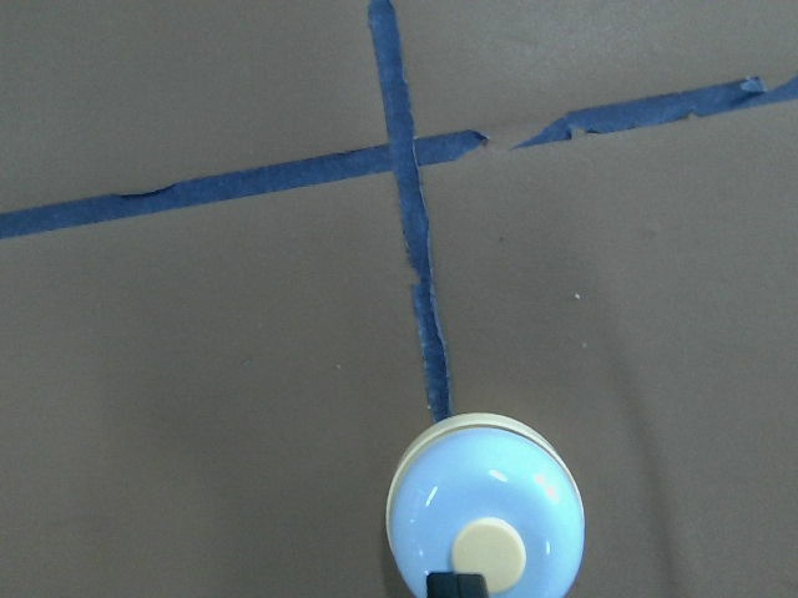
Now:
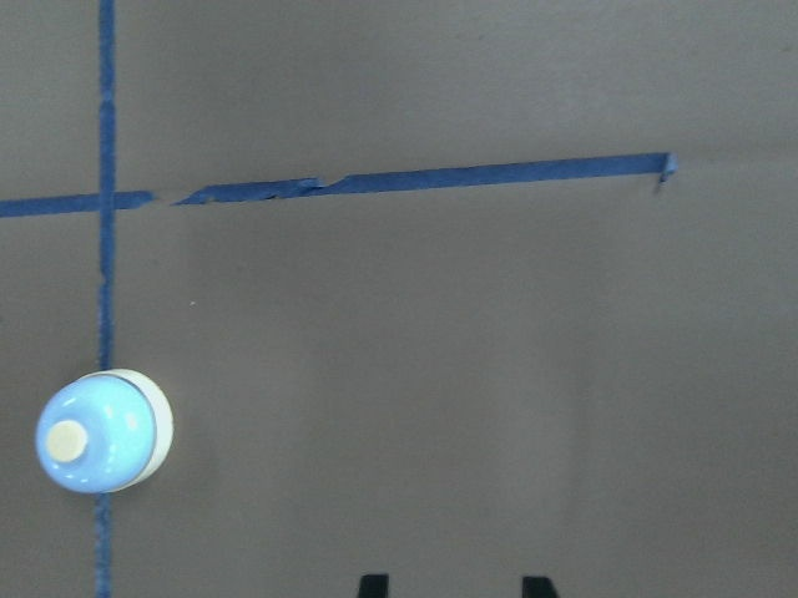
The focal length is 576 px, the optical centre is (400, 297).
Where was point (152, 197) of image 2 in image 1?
[480, 139]
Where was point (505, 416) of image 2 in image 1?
out of view
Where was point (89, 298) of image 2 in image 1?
[398, 309]
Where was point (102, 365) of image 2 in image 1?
[440, 412]
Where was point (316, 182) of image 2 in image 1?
[754, 85]
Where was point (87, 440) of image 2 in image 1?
[524, 546]
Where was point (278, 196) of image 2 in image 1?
[693, 112]
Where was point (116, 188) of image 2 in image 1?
[416, 133]
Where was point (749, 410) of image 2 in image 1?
out of view
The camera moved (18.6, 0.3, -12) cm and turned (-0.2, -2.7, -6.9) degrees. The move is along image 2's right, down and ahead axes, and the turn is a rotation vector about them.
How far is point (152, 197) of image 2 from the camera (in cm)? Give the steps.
In image 1: (480, 139)
Lens distortion: small
Corrected for the turn = (480, 139) rotated by (0.2, 2.7, 6.9) degrees = (527, 148)
Parallax in x = 527 − 152 = 375 px
Pixels from centre = 527 − 400 = 127 px
Depth = (focal length × move right − pixels from centre × move ahead) / parallax = (576 × 18.6 − 127 × (-12)) / 375 = (10713.6 − (-1524)) / 375 = 12237.6 / 375 = 32.6 cm
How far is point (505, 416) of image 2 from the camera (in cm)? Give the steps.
In image 1: out of view, so can't triangulate
Depth ≈ 29.5 cm
